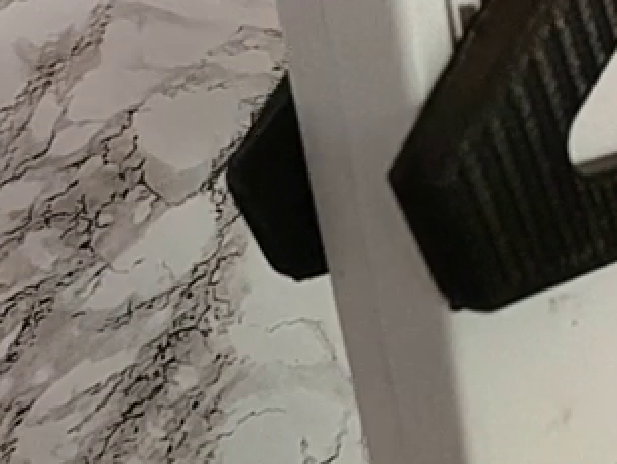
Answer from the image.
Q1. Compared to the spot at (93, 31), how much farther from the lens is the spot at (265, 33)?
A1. 52 mm

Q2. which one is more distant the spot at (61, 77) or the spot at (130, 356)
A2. The spot at (61, 77)

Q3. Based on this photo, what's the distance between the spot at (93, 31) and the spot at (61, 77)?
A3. 39 mm

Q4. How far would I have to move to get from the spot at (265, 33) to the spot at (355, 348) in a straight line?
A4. 330 mm

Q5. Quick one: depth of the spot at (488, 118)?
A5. 51 mm

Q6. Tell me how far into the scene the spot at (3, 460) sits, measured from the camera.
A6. 197 mm

